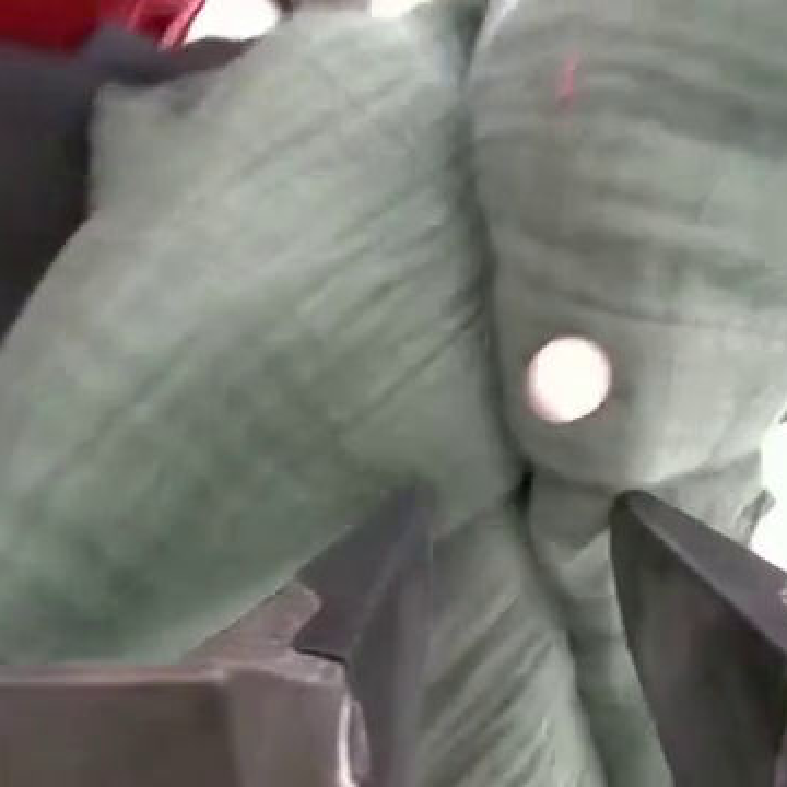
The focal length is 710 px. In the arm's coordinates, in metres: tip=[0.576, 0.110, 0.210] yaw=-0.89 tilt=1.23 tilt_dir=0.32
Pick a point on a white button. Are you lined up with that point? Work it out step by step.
White button: pixel (567, 377)
Going straight down, the gripper lands at: (473, 549)
Gap right in the image ≈ -0.008 m (as if seen from straight overhead; perspective puts the point's pixel right of the landing spot)
Gap up in the image ≈ 0.014 m
Image right, in the arm's axes = (cos(yaw), sin(yaw)) = (cos(-0.89), sin(-0.89)) = (0.629, -0.777)
Image up, in the arm's axes = (-sin(yaw), cos(yaw)) = (0.777, 0.629)
Move = gap right × image right + gap up × image up = -0.008 × (0.629, -0.777) + 0.014 × (0.777, 0.629) = (0.006, 0.015) m
New position = tip + move = (0.576, 0.110) + (0.006, 0.015) = (0.582, 0.125) m
Length of the move = √(0.006² + 0.015²) = 0.016 m
Lined up (within 0.02 m)? 0.016 < 0.02, so yes
